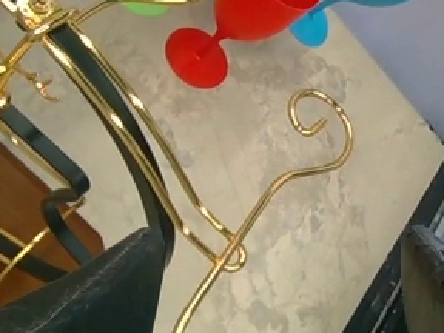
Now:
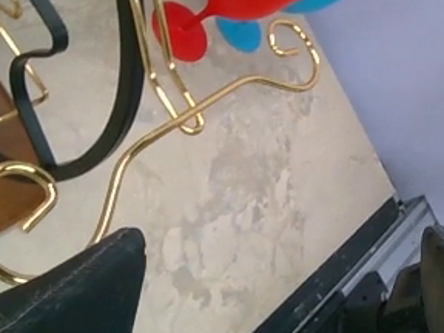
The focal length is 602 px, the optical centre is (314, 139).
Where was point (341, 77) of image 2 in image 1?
[370, 45]
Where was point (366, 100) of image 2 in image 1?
[400, 64]
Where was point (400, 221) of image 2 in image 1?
out of view
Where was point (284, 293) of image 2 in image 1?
[358, 294]
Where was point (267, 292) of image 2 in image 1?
[341, 298]
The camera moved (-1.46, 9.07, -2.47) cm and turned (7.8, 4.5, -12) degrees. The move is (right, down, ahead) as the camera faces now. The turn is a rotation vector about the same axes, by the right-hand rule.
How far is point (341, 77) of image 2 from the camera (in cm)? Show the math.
In image 1: (370, 45)
Lens distortion: small
Without the rotation = (370, 45) rotated by (-7.8, -4.5, 12) degrees = (332, 136)
Shift in y = 136 - 77 = 59 px
Pixels from centre = 136 - 139 = -3 px
Depth = (focal length × move down - pixels from centre × move ahead) / shift = (602 × 9.07 - (-3) × (-2.47)) / 59 = (5460.14 - 7.41) / 59 = 5452.73 / 59 = 92.4 cm
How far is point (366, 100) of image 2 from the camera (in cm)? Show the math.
In image 1: (400, 64)
Lens distortion: small
Without the rotation = (400, 64) rotated by (-7.8, -4.5, 12) degrees = (357, 160)
Shift in y = 160 - 100 = 60 px
Pixels from centre = 160 - 139 = 21 px
Depth = (focal length × move down - pixels from centre × move ahead) / shift = (602 × 9.07 - 21 × (-2.47)) / 60 = (5460.14 - (-51.87)) / 60 = 5512.01 / 60 = 91.9 cm
